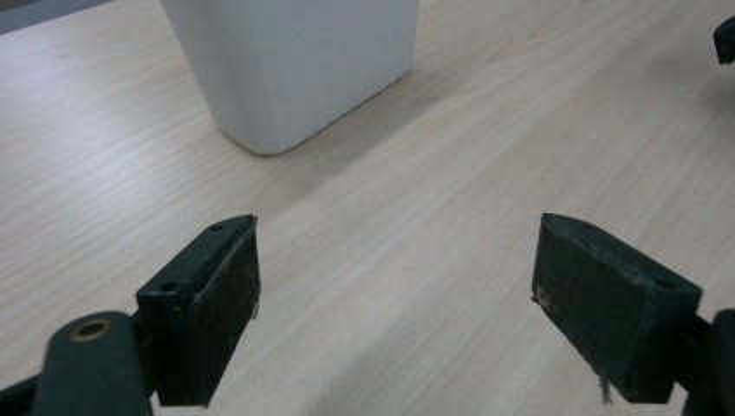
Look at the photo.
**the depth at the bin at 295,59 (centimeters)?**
About 18.5 centimeters.

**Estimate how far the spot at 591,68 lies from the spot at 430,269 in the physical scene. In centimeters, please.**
I'd say 22.7 centimeters.

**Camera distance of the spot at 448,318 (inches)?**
Looks like 6.2 inches.

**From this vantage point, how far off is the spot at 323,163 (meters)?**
Estimated at 0.218 meters.

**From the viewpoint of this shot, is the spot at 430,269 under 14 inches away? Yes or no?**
yes

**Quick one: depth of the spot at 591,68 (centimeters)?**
It's 28.5 centimeters away.

